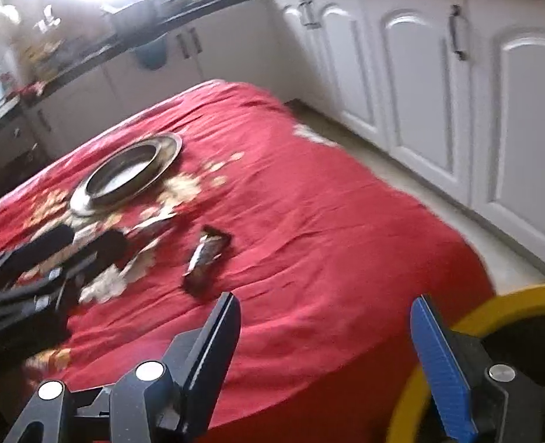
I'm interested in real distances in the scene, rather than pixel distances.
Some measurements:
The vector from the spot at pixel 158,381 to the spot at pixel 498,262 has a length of 95 cm.
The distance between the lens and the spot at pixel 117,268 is 35 cm.
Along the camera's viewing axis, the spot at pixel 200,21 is 147 cm out.
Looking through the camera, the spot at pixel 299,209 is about 33 cm away.
